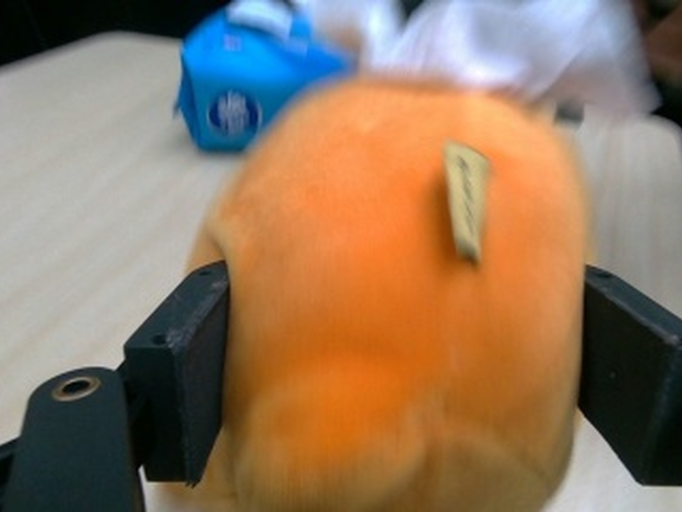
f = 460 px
As far as I can tell, the small tan tag @ (465, 201) is 71 millimeters from the camera.
The orange plush @ (395, 310) lies at roughly 69 millimeters from the camera.
From where the picture was taken, the spot at pixel (173, 336) is about 66 millimeters away.
The distance from the camera to the spot at pixel (293, 483) is 65 millimeters.
As the crow flies, the orange plush @ (395, 310) to the spot at pixel (504, 365) is 18 millimeters.
Straight-line distance, the small tan tag @ (465, 201) to the spot at pixel (195, 395): 50 millimeters.
Of the spot at pixel (504, 365) and the spot at pixel (616, 131), the lower depth value goes to the spot at pixel (504, 365).
